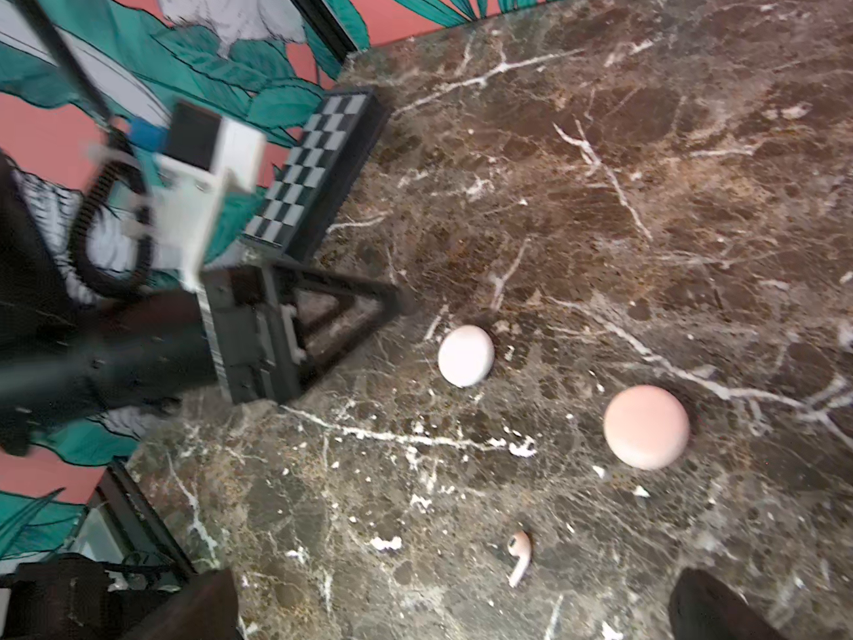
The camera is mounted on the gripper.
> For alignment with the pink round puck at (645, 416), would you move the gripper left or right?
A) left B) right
B)
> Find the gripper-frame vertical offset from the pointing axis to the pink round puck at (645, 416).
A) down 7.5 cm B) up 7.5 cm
A)
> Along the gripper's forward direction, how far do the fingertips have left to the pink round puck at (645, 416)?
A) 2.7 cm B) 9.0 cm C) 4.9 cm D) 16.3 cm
D)
